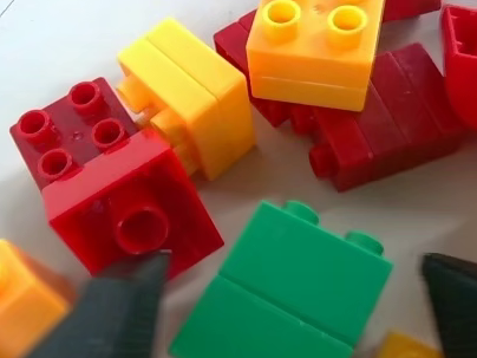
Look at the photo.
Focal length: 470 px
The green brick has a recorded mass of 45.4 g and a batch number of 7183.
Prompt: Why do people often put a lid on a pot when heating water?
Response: A lid keeps heat and steam in, so the water boils sooner.

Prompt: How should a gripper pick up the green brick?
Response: Grip it firmly by two opposite sides.

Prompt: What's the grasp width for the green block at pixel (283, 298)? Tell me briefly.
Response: Approximately 1.9 centimetres.

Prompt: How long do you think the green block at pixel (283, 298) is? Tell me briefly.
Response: I make the green block at pixel (283, 298) about 3.1 centimetres.

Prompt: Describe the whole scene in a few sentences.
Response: Red, yellow-orange and green plastic building bricks lie at different angles on a light surface. Some have their round studs facing up, while others are tipped on their sides. Blurry dark shapes, probably the gripper's fingertips, show near the lower left and the right edge.

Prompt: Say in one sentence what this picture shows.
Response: It shows a close-up of colourful plastic toy building bricks scattered on a pale surface.

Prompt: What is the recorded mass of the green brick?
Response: The green brick's recorded mass is 45.4 g.

